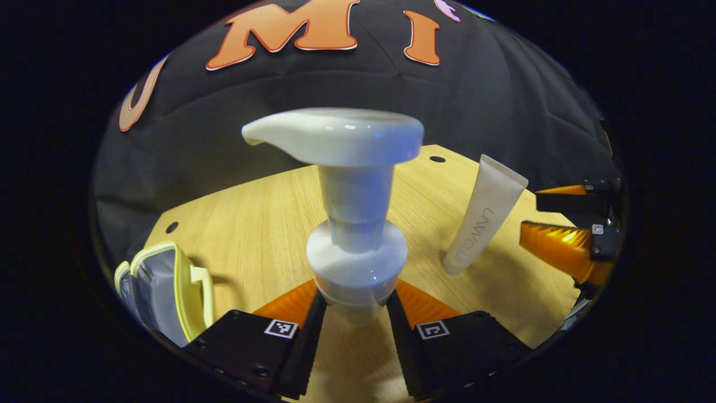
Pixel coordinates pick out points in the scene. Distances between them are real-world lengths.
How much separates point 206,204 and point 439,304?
1.961 feet

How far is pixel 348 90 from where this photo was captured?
399 millimetres

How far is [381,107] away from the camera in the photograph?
1.523 ft

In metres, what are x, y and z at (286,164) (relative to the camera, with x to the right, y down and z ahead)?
(-0.210, -0.136, 0.492)

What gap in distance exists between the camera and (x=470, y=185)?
0.398 meters

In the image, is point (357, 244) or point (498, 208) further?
point (498, 208)

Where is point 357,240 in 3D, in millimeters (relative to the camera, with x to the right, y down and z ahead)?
(0, 17, 73)

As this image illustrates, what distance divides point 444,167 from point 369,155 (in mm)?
521

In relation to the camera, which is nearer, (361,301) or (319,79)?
(361,301)

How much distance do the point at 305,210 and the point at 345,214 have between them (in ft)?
1.010

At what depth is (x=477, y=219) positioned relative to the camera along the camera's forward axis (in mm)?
153

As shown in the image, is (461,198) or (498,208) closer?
(498,208)

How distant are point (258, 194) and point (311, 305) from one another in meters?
0.406

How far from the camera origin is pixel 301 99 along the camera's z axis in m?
0.369

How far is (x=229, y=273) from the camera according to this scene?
8.70 inches

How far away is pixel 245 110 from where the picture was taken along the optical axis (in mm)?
320

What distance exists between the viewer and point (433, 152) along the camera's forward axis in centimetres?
59.3

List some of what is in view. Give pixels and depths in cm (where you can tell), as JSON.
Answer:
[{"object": "white pump bottle", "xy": [349, 212], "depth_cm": 6.3}, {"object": "tube", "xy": [484, 216], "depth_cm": 14.4}, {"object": "suitcase", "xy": [165, 290]}]
